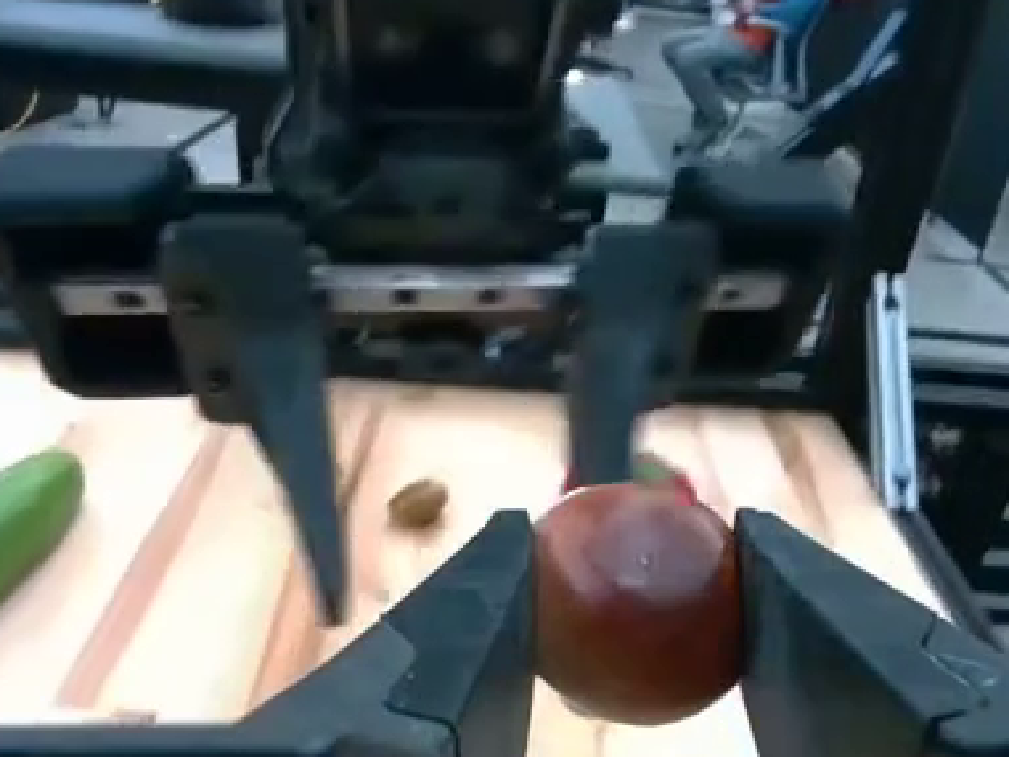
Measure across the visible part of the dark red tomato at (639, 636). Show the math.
Actual size ≈ 2.8 cm
Edge pixels: (639, 483), (639, 723)
Apparent size = 723 - 483 = 240 px
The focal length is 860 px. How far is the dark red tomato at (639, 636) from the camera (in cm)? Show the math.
Distance from the camera = focal length · actual size / apparent size = 860 · 2.8 / 240 = 10.0 cm
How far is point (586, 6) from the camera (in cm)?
17.2
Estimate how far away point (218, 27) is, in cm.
88.4
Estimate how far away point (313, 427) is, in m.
0.162
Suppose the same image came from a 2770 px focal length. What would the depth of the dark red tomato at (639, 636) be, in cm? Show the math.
Distance from the camera = focal length · actual size / apparent size = 2770 · 2.8 / 240 = 32.3 cm
